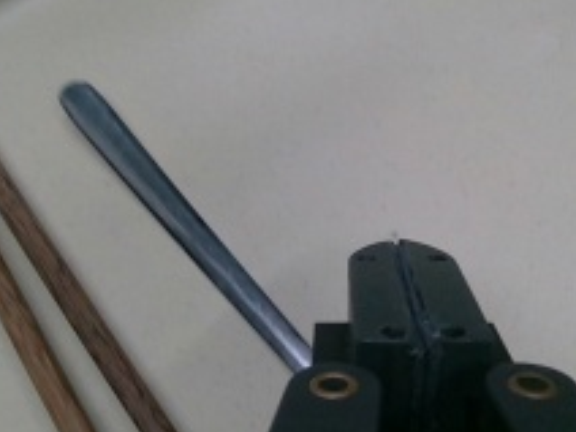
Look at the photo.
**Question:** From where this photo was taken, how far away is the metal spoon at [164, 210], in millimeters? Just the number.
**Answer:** 149

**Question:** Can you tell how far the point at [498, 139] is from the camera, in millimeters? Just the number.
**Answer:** 149

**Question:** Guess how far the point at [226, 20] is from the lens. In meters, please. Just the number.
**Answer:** 0.18

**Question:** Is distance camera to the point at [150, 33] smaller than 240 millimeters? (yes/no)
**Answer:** Yes

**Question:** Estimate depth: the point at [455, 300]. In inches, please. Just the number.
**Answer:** 3

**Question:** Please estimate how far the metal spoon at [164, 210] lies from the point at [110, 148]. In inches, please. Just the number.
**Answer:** 1

